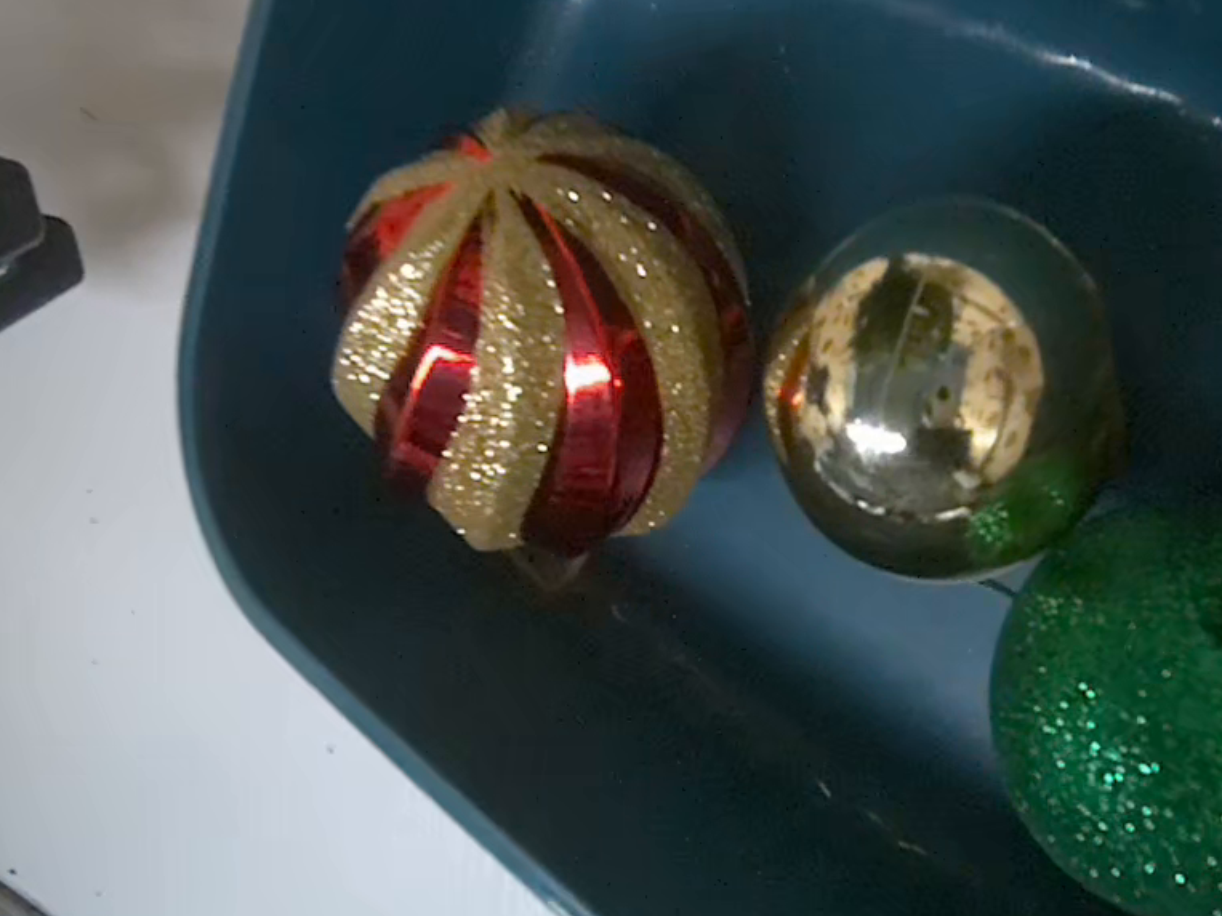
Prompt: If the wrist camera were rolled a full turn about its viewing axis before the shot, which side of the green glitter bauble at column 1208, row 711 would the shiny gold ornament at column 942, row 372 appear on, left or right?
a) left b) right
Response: a

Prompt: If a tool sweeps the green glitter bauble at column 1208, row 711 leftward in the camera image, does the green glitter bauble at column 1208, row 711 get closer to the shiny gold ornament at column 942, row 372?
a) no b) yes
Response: b

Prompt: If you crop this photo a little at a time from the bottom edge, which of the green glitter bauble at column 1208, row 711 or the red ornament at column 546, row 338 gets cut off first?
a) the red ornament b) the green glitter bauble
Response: b

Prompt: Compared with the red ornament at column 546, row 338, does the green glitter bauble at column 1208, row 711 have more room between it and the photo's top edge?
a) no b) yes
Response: b

